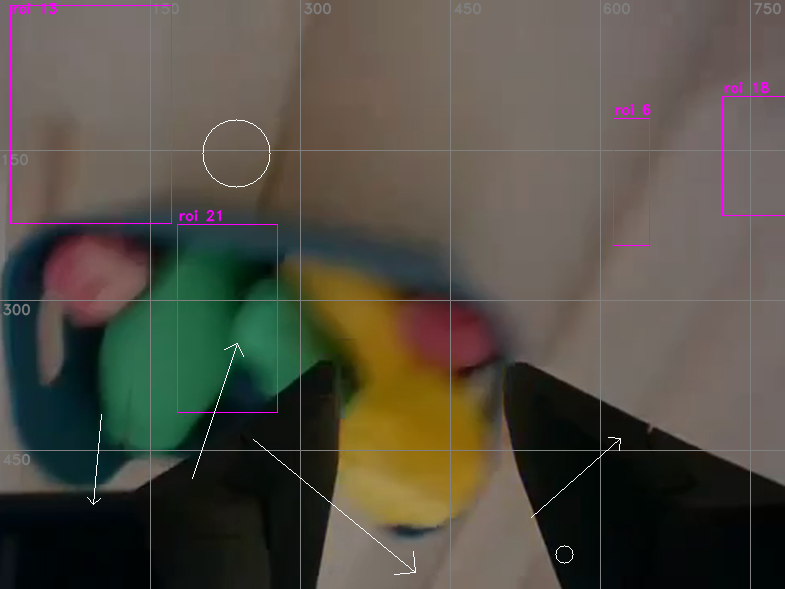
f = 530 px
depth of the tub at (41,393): 17.3 cm
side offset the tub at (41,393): 12.0 cm to the left
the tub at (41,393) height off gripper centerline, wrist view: 3.3 cm down
